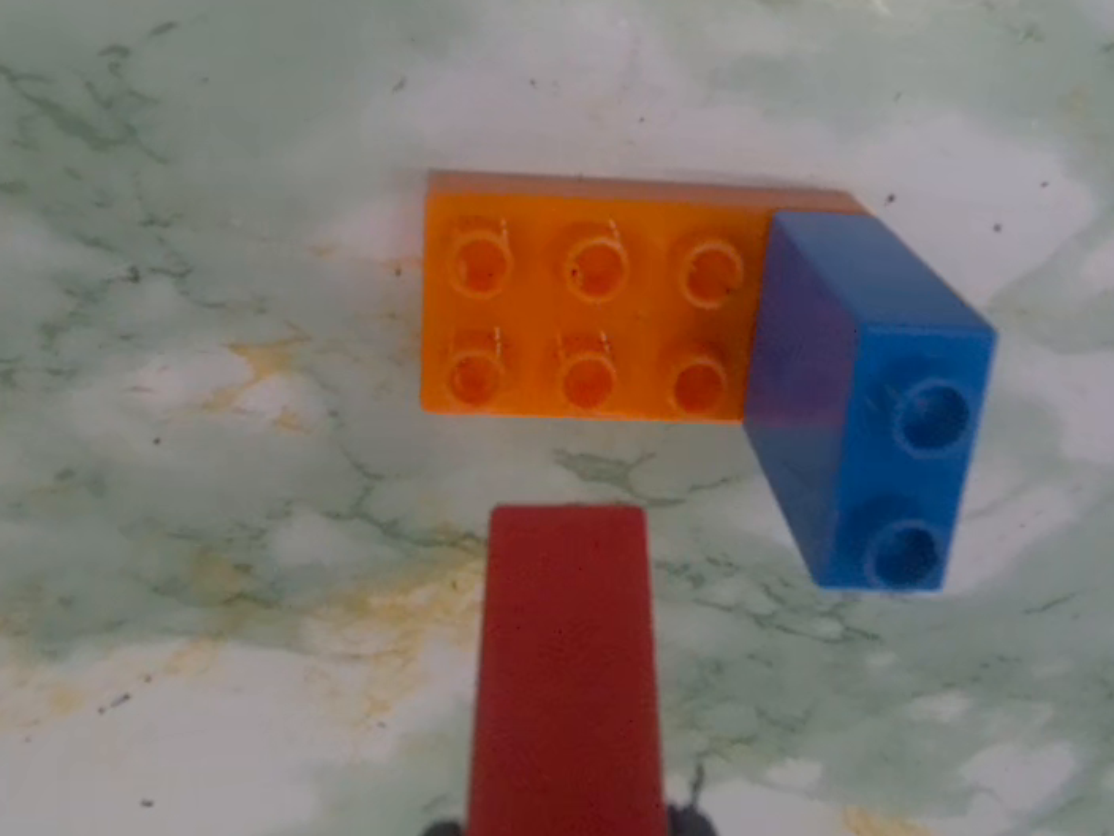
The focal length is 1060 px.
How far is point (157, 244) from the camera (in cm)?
15.4
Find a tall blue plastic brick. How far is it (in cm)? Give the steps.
Location: (867, 366)
Opposite edges: (838, 587), (890, 230)
Size in pixels = √((890 − 838)² + (587 − 230)²) = 361 px
Real size ≈ 4.3 cm
Distance = focal length × real size / size in pixels = 1060 × 4.3 / 361 = 12.6 cm
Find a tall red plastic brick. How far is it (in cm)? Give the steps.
Location: (562, 822)
Opposite edges: (464, 833), (668, 833)
Size in pixels = 668 − 464 = 204 px
Real size ≈ 1.5 cm
Distance = focal length × real size / size in pixels = 1060 × 1.5 / 204 = 7.8 cm
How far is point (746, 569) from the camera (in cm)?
18.0
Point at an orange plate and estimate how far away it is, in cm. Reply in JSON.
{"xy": [594, 281], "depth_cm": 14.8}
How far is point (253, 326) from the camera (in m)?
0.159
